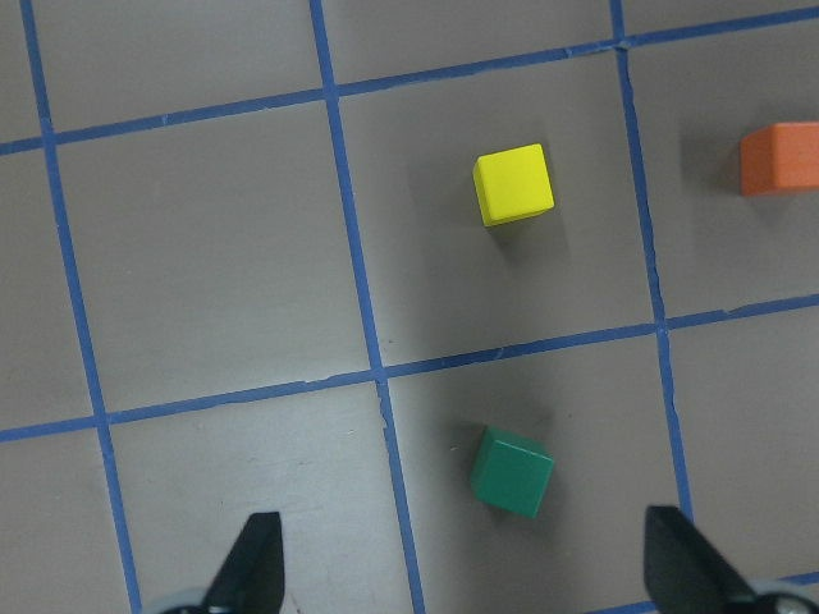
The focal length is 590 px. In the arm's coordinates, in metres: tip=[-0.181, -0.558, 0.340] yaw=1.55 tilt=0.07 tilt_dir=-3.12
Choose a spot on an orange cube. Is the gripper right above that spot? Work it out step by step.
Orange cube: at (781, 154)
Going straight down, the gripper lands at: (429, 364)
Offset right in the image: about 0.268 m
Offset up in the image: about 0.165 m
Image right, in the arm's axes = (cos(yaw), sin(yaw)) = (cos(1.55), sin(1.55)) = (0.021, 1.000)
Image up, in the arm's axes = (-sin(yaw), cos(yaw)) = (-1.000, 0.021)
Move = offset right * image right + offset up * image up = 0.268 * (0.021, 1.000) + 0.165 * (-1.000, 0.021) = (-0.159, 0.271) m
New position = tip + move = (-0.181, -0.558) + (-0.159, 0.271) = (-0.340, -0.287) m
Length of the move = sqrt((-0.159)^2 + 0.271^2) = 0.314 m
Lined up (within 0.02 m)? 0.314 >= 0.02, so no
